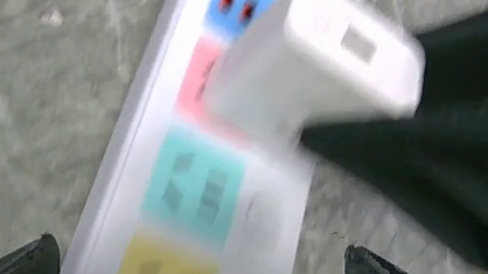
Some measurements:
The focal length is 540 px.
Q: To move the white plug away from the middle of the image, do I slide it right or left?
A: right
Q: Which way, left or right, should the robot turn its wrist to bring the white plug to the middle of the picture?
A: right
